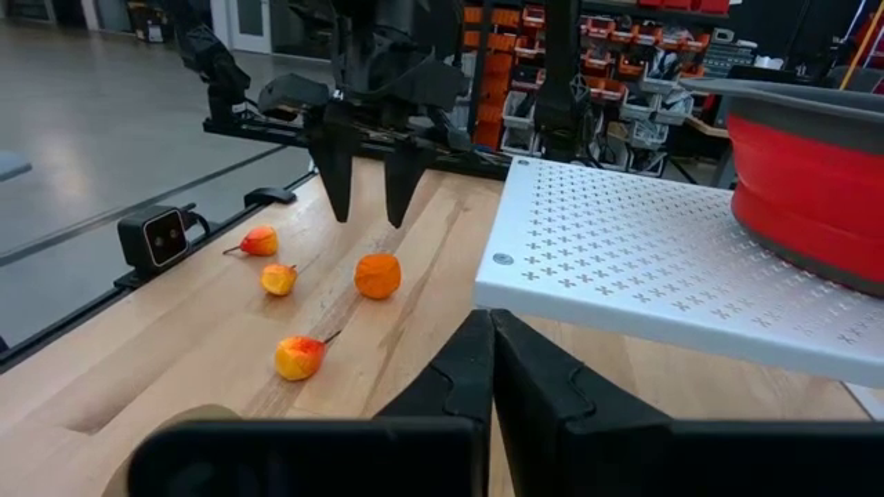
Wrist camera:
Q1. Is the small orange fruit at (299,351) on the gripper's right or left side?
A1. Left

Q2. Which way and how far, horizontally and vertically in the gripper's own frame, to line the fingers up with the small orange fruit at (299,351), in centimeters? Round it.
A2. Left by 11 centimetres, then down by 11 centimetres

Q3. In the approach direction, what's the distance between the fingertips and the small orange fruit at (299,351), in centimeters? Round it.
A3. 16 centimetres

